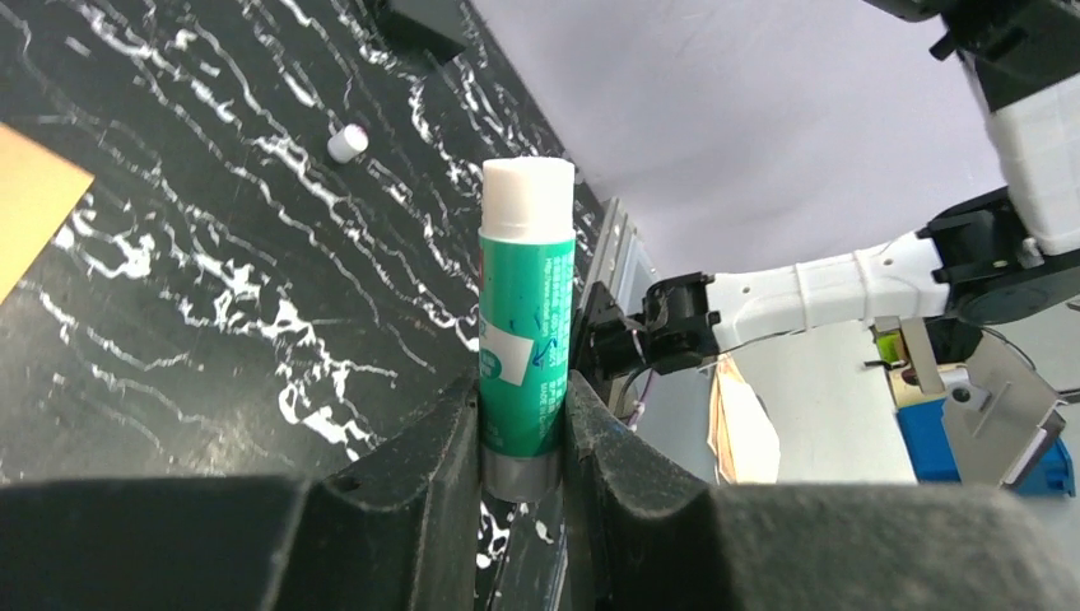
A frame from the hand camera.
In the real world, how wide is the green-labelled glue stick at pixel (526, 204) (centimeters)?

about 1.8 cm

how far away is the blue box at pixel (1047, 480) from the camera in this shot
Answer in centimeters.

about 204.7 cm

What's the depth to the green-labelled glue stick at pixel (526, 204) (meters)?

about 0.103 m

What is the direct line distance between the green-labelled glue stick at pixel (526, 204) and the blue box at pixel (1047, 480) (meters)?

about 2.829 m

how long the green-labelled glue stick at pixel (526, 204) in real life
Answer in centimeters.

about 7.4 cm

